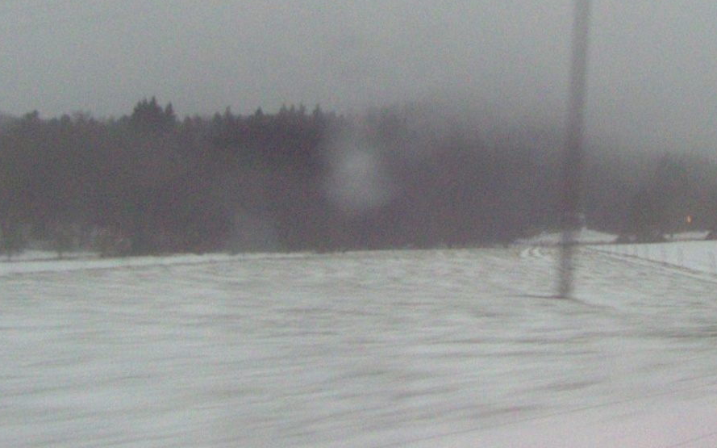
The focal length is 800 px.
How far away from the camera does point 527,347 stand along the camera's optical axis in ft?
43.1

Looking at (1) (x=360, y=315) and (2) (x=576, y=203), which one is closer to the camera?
(1) (x=360, y=315)

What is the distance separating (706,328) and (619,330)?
185 centimetres

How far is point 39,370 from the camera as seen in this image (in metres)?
11.7

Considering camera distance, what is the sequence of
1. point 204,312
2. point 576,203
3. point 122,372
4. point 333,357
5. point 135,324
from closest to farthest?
point 122,372 → point 333,357 → point 135,324 → point 204,312 → point 576,203

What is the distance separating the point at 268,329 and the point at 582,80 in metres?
14.9

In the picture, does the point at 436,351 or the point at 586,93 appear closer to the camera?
the point at 436,351

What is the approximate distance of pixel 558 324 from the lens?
17.2m

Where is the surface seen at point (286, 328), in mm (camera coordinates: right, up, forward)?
(-1489, -2097, 16880)

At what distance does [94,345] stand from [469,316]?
8531 mm

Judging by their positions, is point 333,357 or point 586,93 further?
point 586,93

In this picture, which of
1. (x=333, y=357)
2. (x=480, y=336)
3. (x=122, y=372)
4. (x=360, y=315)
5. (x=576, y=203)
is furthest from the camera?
(x=576, y=203)

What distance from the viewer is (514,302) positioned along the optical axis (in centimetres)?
2328

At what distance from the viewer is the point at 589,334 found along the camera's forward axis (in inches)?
572

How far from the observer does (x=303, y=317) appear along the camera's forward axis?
19212 millimetres

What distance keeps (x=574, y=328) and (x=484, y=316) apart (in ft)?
9.59

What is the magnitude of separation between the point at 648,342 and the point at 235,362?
22.0 feet

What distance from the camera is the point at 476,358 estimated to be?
37.9 ft

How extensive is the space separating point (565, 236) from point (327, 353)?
1519cm

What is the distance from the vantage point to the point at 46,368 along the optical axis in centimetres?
1180

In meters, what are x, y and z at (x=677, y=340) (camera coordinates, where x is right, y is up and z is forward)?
(5.42, -1.89, 13.35)

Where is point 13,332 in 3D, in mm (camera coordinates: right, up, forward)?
(-7267, -2225, 17291)

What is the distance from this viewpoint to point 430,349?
13438 mm
